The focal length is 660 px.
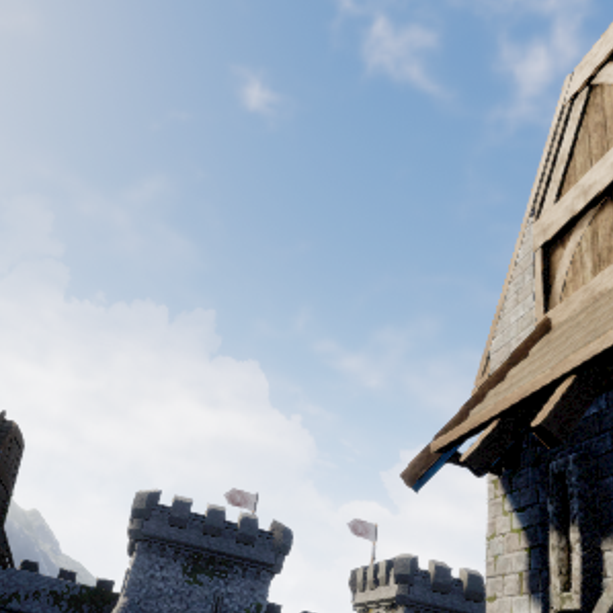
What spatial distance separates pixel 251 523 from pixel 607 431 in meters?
45.1

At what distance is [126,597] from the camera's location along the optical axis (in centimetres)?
4408

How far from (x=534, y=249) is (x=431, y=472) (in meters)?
2.74

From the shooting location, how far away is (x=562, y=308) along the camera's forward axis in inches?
261

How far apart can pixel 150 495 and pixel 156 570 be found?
5.10 m

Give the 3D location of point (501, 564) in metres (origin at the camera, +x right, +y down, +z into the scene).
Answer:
(1.80, 2.43, 6.46)

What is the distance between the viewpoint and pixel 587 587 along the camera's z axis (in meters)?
5.20

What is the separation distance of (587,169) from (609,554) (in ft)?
12.6

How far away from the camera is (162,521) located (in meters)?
46.5

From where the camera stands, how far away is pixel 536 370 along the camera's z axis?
5697 mm

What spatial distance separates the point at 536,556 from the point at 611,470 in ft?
3.70

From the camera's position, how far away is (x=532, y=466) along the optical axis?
6.40 m

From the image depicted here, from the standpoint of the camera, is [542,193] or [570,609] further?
[542,193]

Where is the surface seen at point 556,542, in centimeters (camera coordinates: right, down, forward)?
(200, 192, 562)

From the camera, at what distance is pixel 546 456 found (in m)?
6.31

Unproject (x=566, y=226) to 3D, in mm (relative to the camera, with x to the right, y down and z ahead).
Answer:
(2633, -829, 7037)

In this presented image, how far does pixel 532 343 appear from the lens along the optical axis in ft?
22.2

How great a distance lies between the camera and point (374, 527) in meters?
60.4

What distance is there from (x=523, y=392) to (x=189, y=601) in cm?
4552
